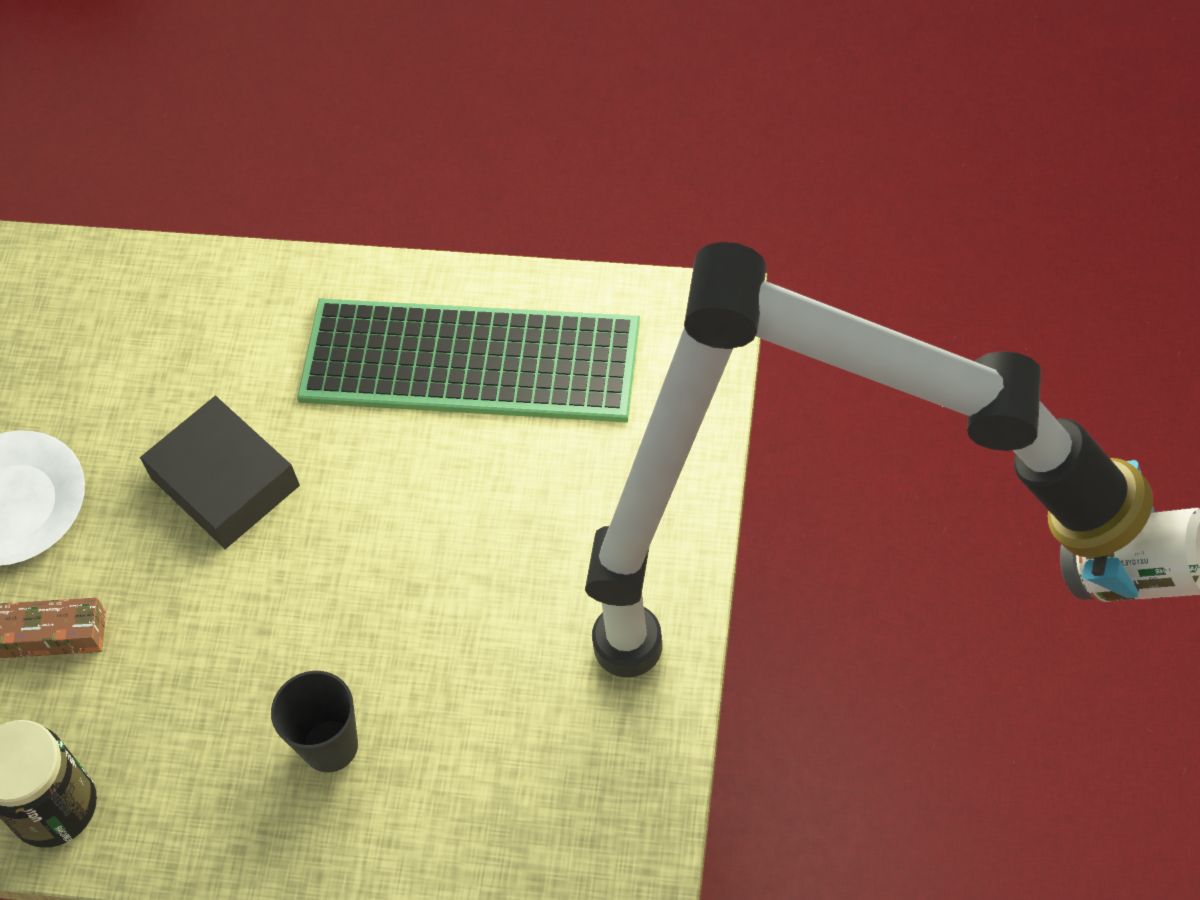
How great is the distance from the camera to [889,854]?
8.785ft

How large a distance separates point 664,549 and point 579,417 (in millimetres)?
180

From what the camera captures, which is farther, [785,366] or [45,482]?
[785,366]

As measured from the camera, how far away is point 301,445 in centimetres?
212.2

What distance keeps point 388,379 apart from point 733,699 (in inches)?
35.17

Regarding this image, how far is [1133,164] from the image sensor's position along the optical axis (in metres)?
3.226

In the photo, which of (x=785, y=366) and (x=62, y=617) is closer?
(x=62, y=617)

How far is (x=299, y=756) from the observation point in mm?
1943

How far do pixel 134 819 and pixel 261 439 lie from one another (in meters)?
0.410

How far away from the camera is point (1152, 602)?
2837 mm

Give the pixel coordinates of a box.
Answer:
[220,471]

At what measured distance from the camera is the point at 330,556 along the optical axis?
6.732 feet

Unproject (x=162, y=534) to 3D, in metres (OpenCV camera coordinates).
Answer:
(-0.457, 0.088, 2.078)

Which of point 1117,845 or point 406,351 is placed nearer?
point 406,351

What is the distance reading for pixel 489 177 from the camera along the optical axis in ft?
10.826

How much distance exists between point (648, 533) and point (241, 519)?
52.6cm

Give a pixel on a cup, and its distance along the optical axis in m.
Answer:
(317, 719), 1.947 m

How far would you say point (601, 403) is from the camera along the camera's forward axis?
2.103 m

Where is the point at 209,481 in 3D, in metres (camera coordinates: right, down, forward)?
(-0.403, 0.032, 2.052)
